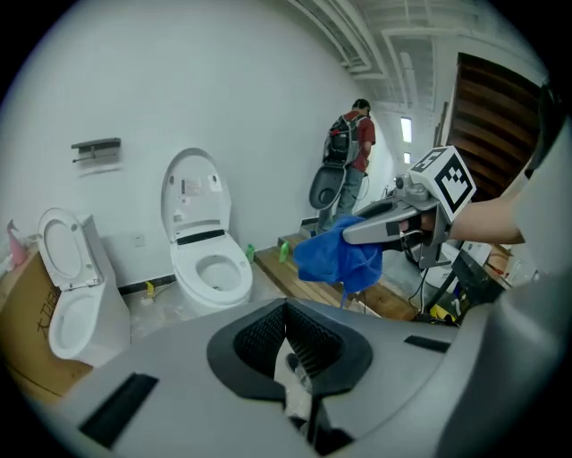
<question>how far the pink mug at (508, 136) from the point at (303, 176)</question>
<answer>I can't answer that: there isn't a pink mug in the photo.</answer>
<question>Can you see the cloth? Write 1 for yes and 0 for no.</question>
<answer>1</answer>
